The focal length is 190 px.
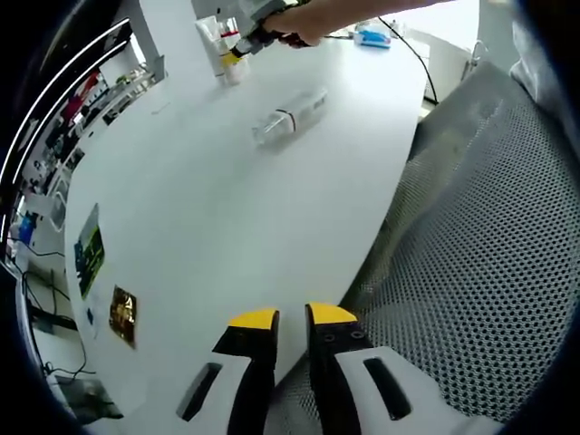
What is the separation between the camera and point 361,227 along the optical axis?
6.07 inches

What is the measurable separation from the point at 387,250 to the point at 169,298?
0.654ft

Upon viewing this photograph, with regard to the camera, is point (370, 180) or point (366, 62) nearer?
point (370, 180)

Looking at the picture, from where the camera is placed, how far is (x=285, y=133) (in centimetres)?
22.0

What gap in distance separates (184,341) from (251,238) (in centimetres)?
11.4

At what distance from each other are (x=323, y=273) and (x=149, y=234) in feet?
0.634

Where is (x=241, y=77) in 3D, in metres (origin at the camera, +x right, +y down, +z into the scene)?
(-0.116, -0.311, 0.333)

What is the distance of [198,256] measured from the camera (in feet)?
0.518

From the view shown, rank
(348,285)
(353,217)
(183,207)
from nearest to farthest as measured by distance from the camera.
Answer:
(348,285), (353,217), (183,207)

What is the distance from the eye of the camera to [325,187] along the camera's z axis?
0.177 meters

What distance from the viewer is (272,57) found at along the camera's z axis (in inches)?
17.10

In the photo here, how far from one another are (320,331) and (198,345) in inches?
4.56

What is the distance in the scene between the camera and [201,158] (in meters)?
0.221

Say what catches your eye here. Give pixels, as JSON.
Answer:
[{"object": "dark band", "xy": [290, 115]}, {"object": "black cable", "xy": [412, 53]}]

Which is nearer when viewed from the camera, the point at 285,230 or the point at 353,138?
the point at 285,230

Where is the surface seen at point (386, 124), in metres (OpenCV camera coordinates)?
(0.125, -0.125, 0.216)

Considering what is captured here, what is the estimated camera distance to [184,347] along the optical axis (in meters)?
0.118

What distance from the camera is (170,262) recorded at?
6.21 inches
